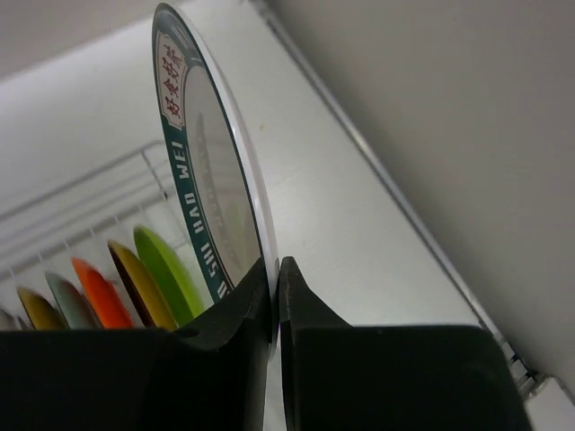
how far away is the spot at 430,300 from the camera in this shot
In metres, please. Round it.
0.48 m

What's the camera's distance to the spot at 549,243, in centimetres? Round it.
38 cm

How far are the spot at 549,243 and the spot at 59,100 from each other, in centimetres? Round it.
60 cm

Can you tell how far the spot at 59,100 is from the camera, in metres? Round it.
0.45 m

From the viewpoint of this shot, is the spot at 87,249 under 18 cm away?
no

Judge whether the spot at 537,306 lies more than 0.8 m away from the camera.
no

